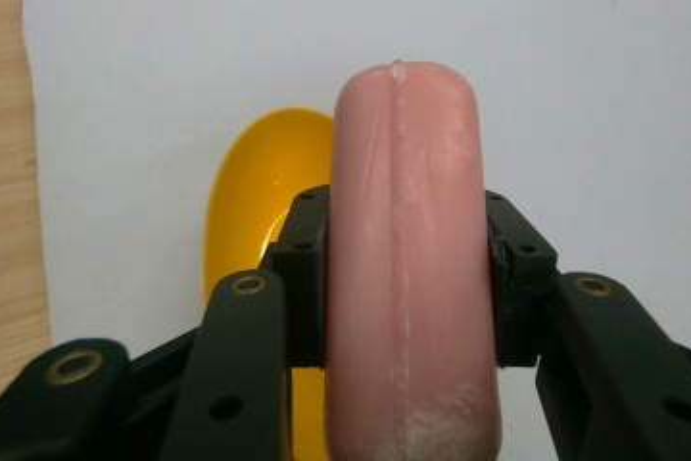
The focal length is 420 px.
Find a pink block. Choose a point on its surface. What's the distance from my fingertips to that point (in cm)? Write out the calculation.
Where the fingertips would meet: pixel (389, 212), depth ≈ 10.8 cm
Pink block: pixel (411, 379), depth ≈ 7.3 cm
Forward = object depth - fingertip depth = 7.3 - 10.8 = -3.5 cm
Right of the fingertips ≈ 0.3 cm
Down from the fingertips ≈ 3.1 cm
Distance = √(forward² + right² + down²) = √((-3.5)² + 0.3² + 3.1²) = 4.7 cm
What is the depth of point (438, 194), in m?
0.084
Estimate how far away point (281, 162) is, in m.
0.162
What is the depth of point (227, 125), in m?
0.214
